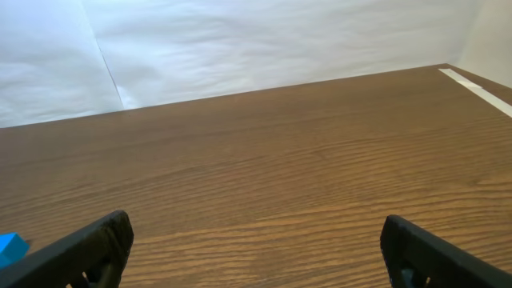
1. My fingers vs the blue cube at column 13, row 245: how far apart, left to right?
27.4 cm to the left
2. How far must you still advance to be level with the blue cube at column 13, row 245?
9.2 cm
